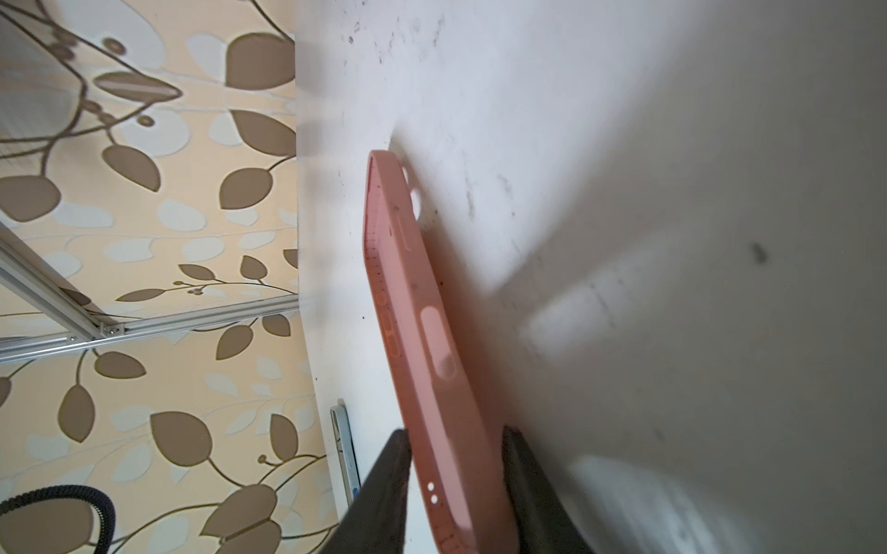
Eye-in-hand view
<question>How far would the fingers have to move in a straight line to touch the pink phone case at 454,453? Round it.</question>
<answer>Roughly 0.02 m.</answer>
